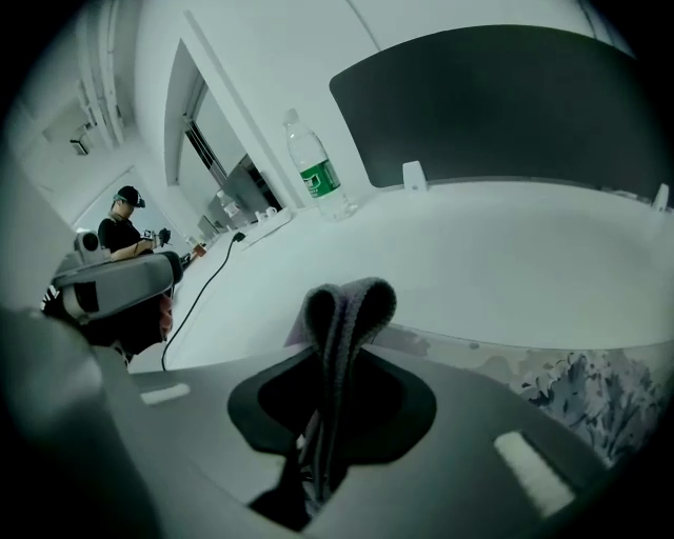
Question: Verify: the spot at pixel (352, 188) has smaller depth from the camera than the spot at pixel (280, 207). Reply YES or NO.
Answer: YES.

Question: Camera-wise, the spot at pixel (317, 273) or the spot at pixel (250, 284), which is closer?
Answer: The spot at pixel (317, 273).

Question: How much more depth does the spot at pixel (220, 207) have than the spot at pixel (282, 338) in centimeters?
Answer: About 65.7 cm.

Question: Could you estimate how far the spot at pixel (450, 346) is from the camera in centimeters?
Answer: About 9.4 cm.

Question: In the actual world, the spot at pixel (282, 338) is how far from the spot at pixel (352, 188) in centimeters?
Answer: About 44.7 cm.

